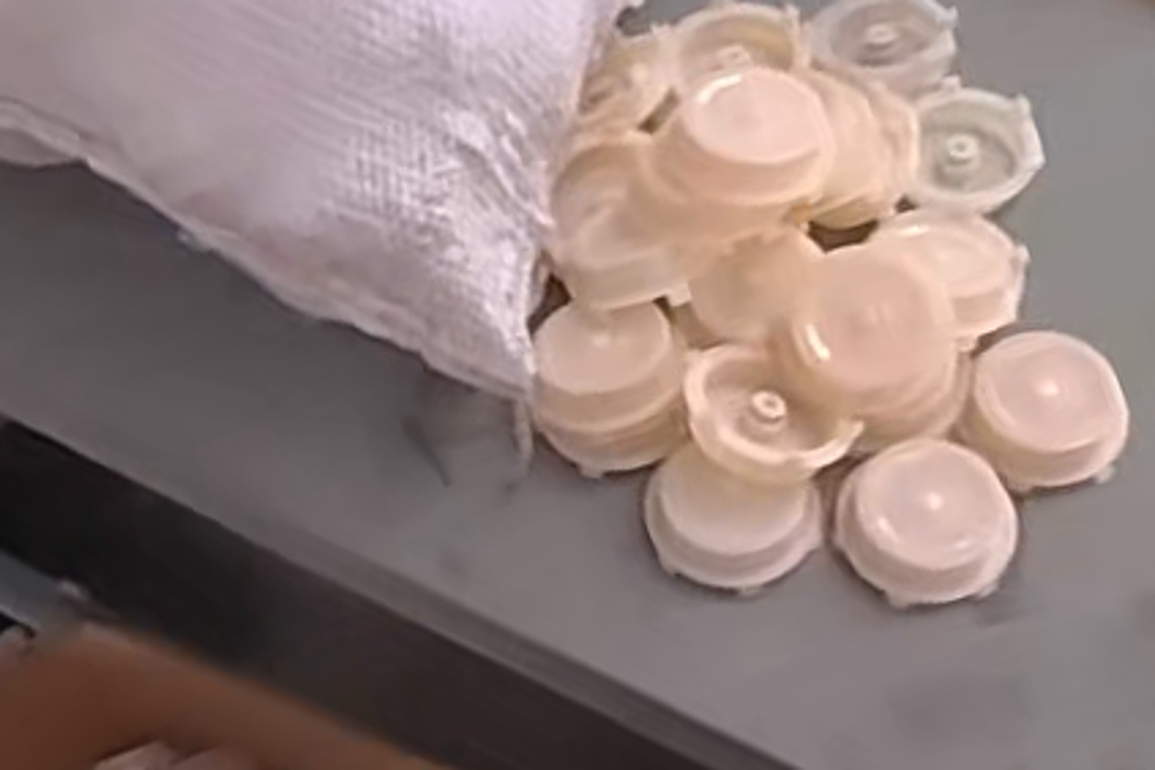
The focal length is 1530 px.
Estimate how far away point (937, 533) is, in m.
0.499
